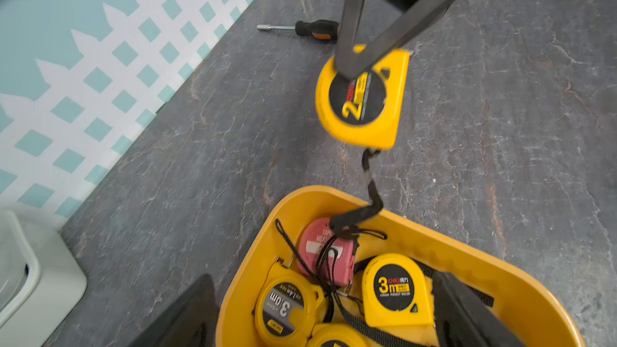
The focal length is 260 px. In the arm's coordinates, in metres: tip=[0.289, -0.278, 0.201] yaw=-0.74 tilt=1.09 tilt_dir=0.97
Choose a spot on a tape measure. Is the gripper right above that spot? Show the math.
Tape measure: pixel (362, 100)
Where the gripper would land: (371, 315)
Gap right in the picture ~ 0.022 m, after correcting for the viewing angle (in raw pixels, the point is left of the landing spot)
Gap up in the picture ~ 0.096 m
Picture right, in the arm's axes = (cos(yaw), sin(yaw)) = (cos(-0.74), sin(-0.74)) = (0.738, -0.674)
Picture up, in the arm's axes = (-sin(yaw), cos(yaw)) = (0.674, 0.738)
Move = gap right * picture right + gap up * picture up = 0.022 * (0.738, -0.674) + 0.096 * (0.674, 0.738) = (0.081, 0.056) m
Goal = tip + move = (0.289, -0.278) + (0.081, 0.056) = (0.370, -0.222) m
Distance to move = sqrt(0.081**2 + 0.056**2) = 0.098 m
Lined up (within 0.02 m)? 0.098 >= 0.02, so no
